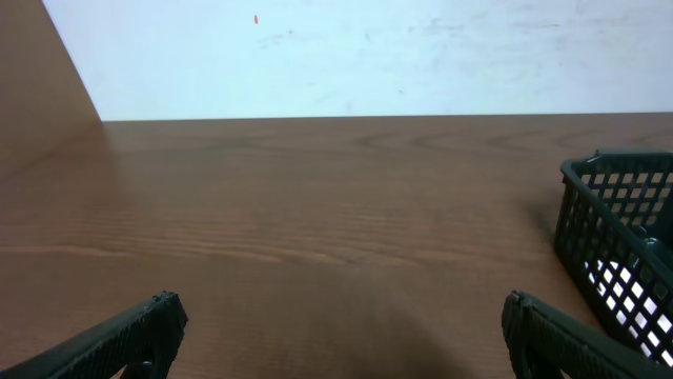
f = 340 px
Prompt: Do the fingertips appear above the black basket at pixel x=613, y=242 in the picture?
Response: No.

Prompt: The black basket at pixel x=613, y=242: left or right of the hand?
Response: To grasp the black basket at pixel x=613, y=242, the jaws have to slide right.

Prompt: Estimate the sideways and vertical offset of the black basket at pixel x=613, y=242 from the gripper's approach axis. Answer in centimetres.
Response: To line the gripper up with the black basket at pixel x=613, y=242 in its own frame, it should move 19.5 cm to the right and 6.6 cm down.

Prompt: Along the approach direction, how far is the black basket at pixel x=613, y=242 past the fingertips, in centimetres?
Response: Moving straight along its axis, the tool tip reaches the level of the black basket at pixel x=613, y=242 after 12.8 cm.

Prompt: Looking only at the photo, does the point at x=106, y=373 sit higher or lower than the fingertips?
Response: The point at x=106, y=373 is lower in the photo.

